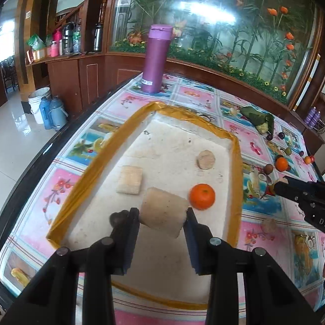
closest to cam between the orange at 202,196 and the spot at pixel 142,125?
orange at 202,196
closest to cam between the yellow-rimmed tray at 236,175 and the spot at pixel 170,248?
spot at pixel 170,248
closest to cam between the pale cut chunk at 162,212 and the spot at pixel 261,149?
pale cut chunk at 162,212
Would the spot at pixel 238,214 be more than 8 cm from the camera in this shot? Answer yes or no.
Yes
